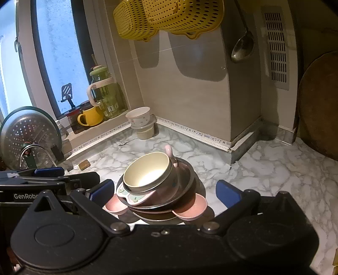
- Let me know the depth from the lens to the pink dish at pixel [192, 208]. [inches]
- Approx. 12.8 in
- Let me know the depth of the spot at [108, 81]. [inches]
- Approx. 24.7 in
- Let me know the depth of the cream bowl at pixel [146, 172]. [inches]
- Approx. 15.4 in
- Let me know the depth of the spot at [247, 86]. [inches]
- Approx. 16.2 in
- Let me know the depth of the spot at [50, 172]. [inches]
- Approx. 7.9 in
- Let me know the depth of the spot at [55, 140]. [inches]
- Approx. 21.3 in
